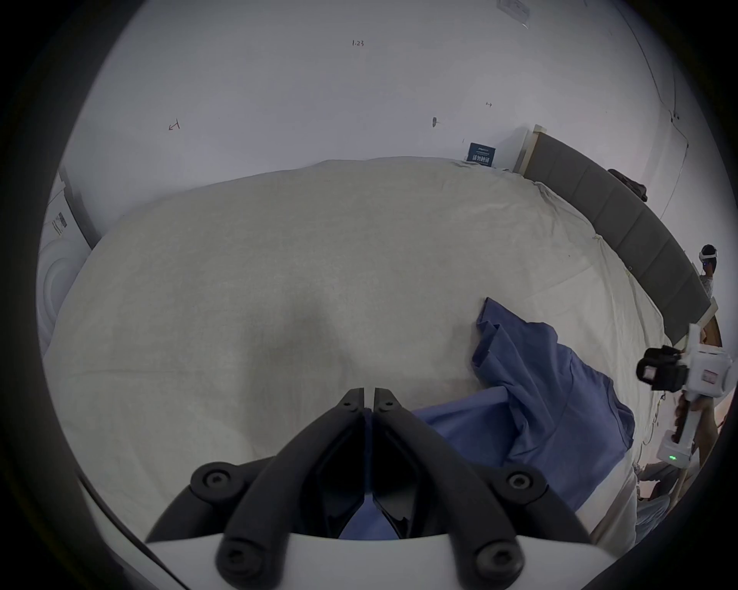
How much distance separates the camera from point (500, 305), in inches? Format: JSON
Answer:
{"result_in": 12}
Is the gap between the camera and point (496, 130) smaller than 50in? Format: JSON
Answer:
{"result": true}
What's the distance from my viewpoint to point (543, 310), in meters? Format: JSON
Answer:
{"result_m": 0.31}
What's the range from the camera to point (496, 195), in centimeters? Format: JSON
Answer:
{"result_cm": 59}
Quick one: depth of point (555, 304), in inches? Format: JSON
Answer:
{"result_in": 13}
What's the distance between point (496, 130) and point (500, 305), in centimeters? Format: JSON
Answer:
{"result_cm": 101}
